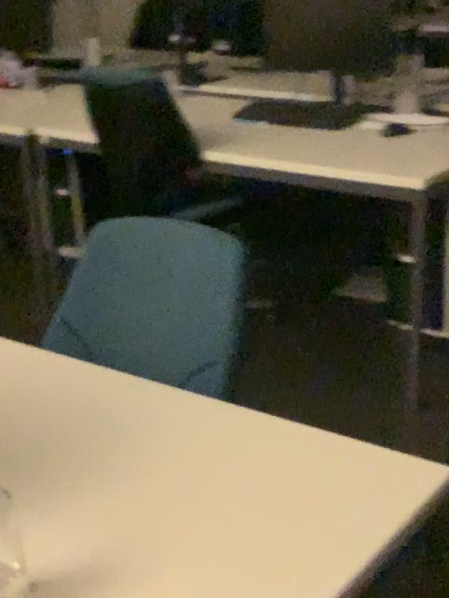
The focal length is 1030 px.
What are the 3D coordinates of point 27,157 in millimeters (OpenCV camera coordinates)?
(-749, -540, 3919)

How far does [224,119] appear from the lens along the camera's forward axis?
373 centimetres

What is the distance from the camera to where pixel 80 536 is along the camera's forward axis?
1301 millimetres

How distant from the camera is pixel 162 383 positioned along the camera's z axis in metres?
1.81

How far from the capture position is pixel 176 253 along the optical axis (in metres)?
1.80

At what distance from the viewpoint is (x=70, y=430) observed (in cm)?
156

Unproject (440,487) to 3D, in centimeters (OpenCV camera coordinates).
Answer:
(30, 26, 142)

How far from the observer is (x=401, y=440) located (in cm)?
291

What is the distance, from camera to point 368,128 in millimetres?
3537

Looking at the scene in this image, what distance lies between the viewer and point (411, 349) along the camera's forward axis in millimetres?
3330

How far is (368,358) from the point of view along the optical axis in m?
3.47

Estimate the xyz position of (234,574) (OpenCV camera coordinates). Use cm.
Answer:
(1, 32, 121)

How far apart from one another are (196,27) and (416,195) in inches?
68.3
